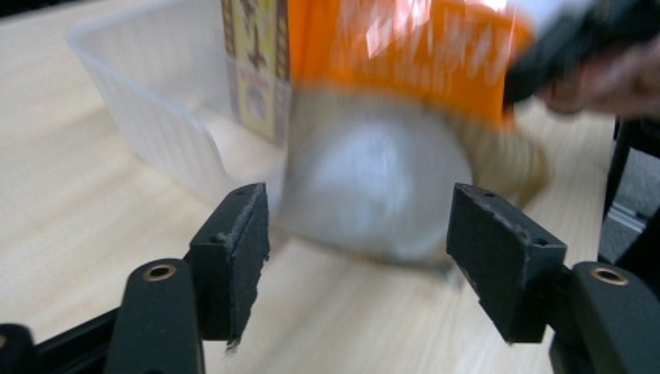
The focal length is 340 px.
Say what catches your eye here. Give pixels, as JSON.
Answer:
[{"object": "pouch", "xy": [389, 156]}]

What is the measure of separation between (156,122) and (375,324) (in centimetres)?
17.5

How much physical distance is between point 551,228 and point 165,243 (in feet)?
0.97

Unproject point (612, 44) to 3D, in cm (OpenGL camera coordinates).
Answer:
(12.0, 6.1, -14.3)

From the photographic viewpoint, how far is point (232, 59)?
25.8 cm

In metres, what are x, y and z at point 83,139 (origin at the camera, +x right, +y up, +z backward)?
(-0.196, 0.038, -0.266)

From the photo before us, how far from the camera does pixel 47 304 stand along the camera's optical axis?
0.19 metres

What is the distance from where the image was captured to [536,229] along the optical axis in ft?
0.24

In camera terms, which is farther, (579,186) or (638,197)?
(638,197)

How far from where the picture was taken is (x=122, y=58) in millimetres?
236

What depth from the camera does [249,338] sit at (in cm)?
18.9

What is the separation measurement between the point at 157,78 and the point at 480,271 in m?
0.28

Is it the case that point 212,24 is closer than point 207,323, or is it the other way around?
point 207,323

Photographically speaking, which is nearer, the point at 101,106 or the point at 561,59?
the point at 561,59

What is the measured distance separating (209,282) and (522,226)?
69mm

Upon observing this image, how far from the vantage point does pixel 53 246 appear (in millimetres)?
207

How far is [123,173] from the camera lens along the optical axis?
250mm

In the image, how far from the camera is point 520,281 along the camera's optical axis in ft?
0.23
